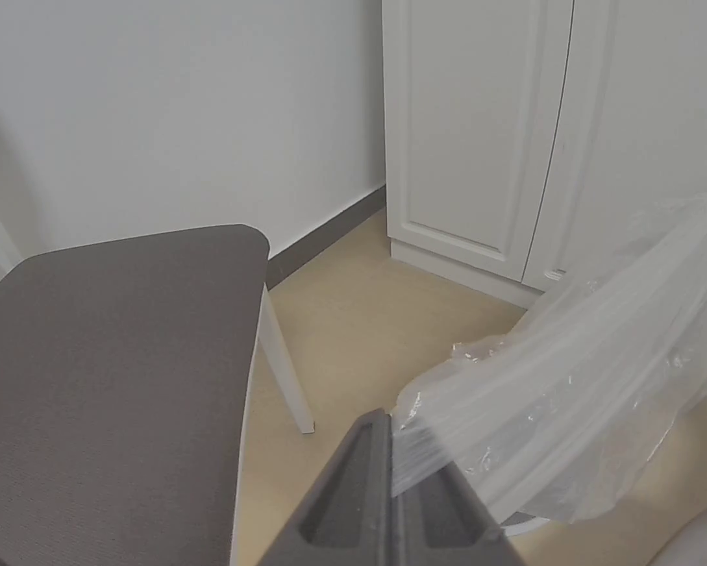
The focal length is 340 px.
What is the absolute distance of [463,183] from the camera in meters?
0.718

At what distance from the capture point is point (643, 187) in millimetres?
466

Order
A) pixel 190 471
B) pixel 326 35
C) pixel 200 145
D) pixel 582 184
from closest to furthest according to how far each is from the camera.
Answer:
pixel 190 471 < pixel 582 184 < pixel 200 145 < pixel 326 35

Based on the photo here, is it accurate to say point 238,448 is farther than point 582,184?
No

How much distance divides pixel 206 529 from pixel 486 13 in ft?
2.511

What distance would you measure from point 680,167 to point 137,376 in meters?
0.788

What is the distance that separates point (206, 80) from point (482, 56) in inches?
21.69

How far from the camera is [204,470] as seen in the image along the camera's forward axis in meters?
0.168

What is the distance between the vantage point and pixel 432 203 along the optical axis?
80.6 centimetres

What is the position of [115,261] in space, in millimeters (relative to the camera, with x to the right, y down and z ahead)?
(-258, -18, 324)

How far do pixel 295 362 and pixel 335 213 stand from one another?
0.512 metres

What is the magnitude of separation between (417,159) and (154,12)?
0.636 meters

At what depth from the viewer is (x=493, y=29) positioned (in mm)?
478

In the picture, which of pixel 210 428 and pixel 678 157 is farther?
pixel 678 157

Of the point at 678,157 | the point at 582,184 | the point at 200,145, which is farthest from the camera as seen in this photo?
the point at 200,145

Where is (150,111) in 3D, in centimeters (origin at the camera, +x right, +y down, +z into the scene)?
(-38.2, -30.3, 52.2)

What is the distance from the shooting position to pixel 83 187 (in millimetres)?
485

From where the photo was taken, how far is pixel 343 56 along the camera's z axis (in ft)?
2.664

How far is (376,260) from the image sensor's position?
3.372 ft

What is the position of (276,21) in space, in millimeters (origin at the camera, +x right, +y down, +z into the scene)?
(-189, -585, 620)

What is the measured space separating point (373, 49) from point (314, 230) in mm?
600

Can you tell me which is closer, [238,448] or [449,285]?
[238,448]

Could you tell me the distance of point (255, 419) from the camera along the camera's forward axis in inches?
25.71
